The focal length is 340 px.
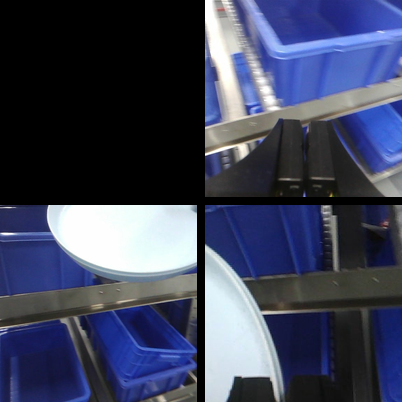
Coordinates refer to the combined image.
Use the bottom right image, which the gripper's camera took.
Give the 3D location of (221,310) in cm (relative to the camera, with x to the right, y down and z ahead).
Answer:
(-3.4, 0.3, 14.4)

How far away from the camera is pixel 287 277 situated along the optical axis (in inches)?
21.05

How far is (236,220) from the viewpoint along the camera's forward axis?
0.426 meters

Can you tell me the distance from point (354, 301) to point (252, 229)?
189 mm

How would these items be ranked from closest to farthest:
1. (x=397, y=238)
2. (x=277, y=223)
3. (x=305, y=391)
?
(x=305, y=391), (x=277, y=223), (x=397, y=238)

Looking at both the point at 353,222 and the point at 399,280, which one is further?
the point at 353,222

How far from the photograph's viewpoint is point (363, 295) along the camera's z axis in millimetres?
520

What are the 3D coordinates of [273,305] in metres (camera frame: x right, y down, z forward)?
(-0.048, 0.003, 0.544)

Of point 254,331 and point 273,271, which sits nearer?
point 254,331

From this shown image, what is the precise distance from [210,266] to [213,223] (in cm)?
30.6

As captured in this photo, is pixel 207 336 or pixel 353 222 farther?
pixel 353 222

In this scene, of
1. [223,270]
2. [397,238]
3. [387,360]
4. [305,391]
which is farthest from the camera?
[387,360]

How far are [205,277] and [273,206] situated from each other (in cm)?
28.1

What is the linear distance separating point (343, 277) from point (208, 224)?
20.8 cm

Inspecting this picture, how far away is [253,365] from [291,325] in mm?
944

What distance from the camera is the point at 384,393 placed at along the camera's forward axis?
83.7 cm

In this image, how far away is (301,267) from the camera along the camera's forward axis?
51.7 cm

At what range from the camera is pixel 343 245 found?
584mm

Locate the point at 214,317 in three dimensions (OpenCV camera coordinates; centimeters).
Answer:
(-3.8, 0.6, 14.5)

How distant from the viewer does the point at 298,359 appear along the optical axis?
1051 mm

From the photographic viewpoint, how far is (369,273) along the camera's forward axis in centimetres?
50.2

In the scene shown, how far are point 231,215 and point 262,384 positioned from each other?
13.55 inches

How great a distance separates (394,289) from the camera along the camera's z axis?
1.660ft
